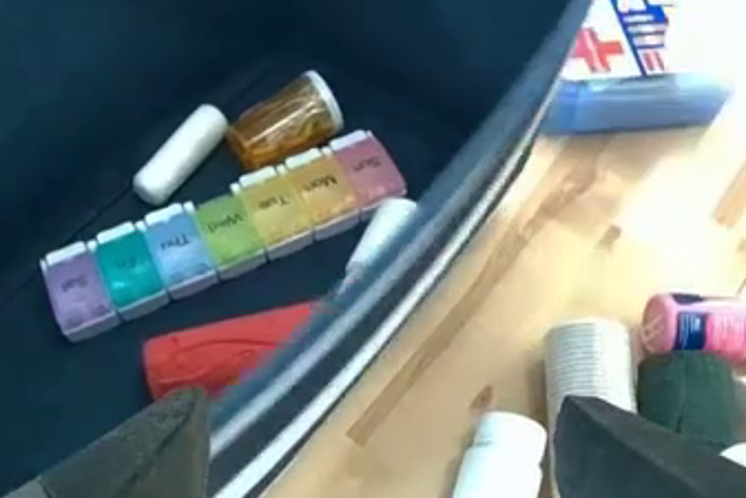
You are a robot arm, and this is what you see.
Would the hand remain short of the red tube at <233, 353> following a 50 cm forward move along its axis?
No
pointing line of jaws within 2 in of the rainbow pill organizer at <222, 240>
No
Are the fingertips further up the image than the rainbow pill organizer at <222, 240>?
No
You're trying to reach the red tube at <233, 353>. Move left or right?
Left
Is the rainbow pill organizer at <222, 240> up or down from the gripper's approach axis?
Down
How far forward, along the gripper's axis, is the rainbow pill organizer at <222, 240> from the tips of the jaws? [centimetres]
Approximately 32.2 cm
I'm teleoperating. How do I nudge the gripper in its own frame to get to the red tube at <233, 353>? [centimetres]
5.6 cm left, 10.8 cm down, 25.9 cm forward
